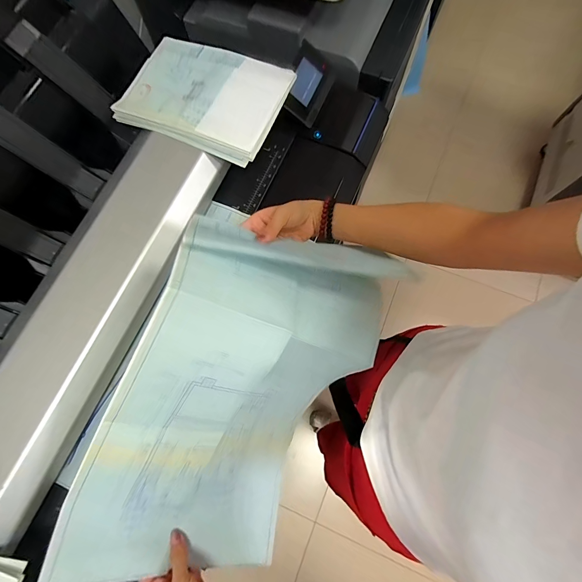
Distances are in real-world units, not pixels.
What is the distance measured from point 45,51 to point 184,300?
24.79 inches

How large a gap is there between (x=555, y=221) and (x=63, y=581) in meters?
0.66

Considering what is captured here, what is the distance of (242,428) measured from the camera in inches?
18.81

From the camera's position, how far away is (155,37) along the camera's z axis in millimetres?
1000

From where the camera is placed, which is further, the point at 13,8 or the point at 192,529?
the point at 13,8

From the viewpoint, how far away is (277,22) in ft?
2.71

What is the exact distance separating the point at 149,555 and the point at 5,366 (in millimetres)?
445

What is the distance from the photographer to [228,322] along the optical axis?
34.1 centimetres

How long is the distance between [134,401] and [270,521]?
326mm

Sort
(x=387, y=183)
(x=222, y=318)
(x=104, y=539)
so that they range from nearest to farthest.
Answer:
(x=222, y=318), (x=104, y=539), (x=387, y=183)

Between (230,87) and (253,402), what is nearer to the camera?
(253,402)

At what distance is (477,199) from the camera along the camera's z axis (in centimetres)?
194.4

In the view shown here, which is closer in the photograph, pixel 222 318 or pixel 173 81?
pixel 222 318

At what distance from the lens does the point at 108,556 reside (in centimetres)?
40.0

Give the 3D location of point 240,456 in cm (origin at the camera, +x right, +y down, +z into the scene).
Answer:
(-7.7, 25.1, 48.9)

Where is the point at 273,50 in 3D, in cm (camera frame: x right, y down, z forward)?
(-4.8, -64.3, 86.0)

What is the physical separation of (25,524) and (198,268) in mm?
518

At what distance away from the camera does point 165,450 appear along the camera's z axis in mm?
406

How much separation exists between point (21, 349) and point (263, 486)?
0.53 m

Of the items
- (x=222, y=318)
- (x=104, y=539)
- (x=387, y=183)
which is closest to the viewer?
(x=222, y=318)

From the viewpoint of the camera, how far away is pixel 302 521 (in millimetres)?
1290

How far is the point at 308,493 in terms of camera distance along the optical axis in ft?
4.35

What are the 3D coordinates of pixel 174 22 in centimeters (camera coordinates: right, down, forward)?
(-33.5, -77.4, 92.7)
